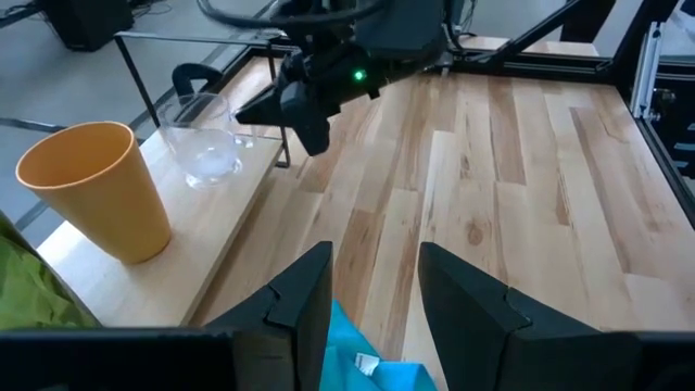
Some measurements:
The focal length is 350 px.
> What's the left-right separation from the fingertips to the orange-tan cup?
25.5 cm left.
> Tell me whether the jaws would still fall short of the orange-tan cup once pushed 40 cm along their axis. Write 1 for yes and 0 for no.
0
